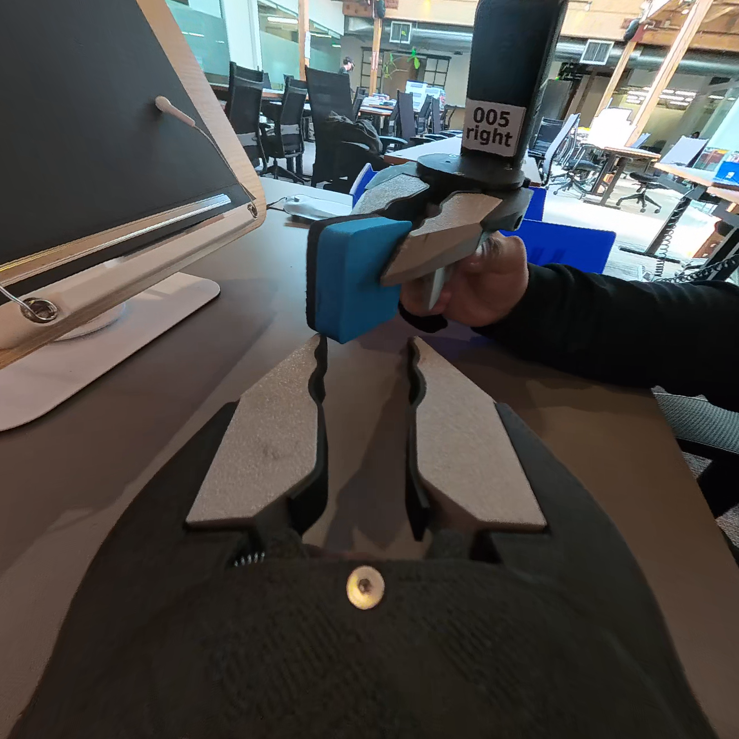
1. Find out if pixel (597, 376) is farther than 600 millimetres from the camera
No.
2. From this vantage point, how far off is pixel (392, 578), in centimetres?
5.1 centimetres.
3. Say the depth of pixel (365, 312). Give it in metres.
0.146 metres.
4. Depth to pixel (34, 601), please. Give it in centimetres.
13.6 centimetres.
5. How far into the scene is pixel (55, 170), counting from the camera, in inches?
6.6 inches.
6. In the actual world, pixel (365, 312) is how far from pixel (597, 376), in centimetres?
27.2 centimetres.
